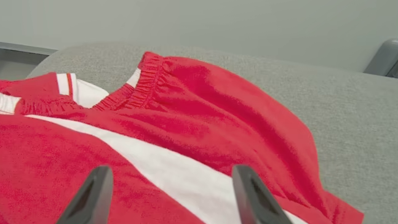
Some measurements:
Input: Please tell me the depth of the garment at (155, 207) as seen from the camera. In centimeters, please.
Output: About 16.8 cm.
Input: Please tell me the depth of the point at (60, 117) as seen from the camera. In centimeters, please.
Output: About 21.0 cm.
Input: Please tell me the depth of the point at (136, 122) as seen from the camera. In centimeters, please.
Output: About 20.6 cm.
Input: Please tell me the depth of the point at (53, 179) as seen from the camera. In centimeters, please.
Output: About 16.1 cm.
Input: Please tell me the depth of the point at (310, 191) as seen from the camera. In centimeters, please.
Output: About 20.7 cm.
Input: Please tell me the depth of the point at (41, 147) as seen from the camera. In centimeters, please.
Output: About 16.8 cm.
